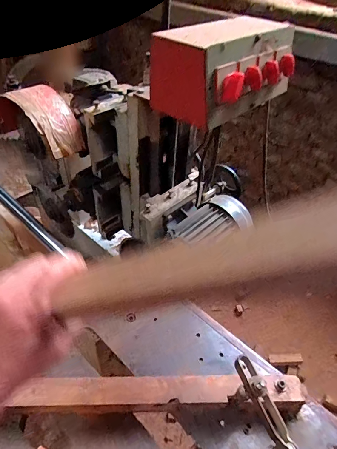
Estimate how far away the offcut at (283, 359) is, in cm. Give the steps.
Edges: (268, 360), (302, 358)
Physical size ≈ 15.5 cm
Size in pixels = √((302 − 268)² + (360 − 358)²) = 34 px
Focal length ≈ 310 px
Depth = focal length × physical size ÷ size in pixels = 310 × 15.5 ÷ 34 = 141.3 cm
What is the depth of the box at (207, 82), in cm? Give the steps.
Edges: (150, 72), (293, 72)
Physical size ≈ 29.1 cm
Size in pixels = 293 − 150 = 143 px
Depth = focal length × physical size ÷ size in pixels = 310 × 29.1 ÷ 143 = 63.1 cm
